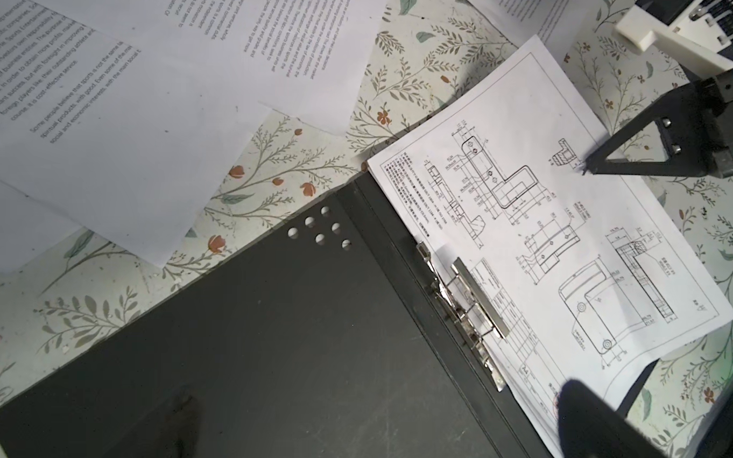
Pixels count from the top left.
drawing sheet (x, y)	560,230
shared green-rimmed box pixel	Shared green-rimmed box not visible
